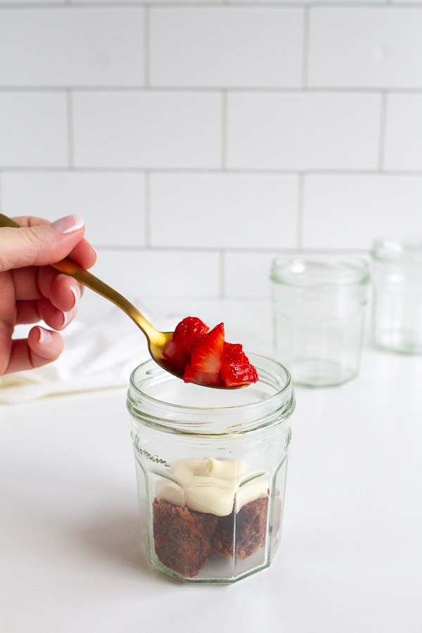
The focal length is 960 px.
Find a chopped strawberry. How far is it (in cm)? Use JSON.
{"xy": [208, 356], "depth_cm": 47.6}
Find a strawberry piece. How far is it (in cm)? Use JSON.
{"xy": [209, 351], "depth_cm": 47.5}
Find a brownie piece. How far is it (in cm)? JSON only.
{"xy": [182, 536], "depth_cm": 45.7}
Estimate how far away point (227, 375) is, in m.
0.480
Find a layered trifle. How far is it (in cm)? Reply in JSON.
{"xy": [209, 513], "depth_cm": 45.3}
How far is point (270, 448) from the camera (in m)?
0.478
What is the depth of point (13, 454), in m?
0.585
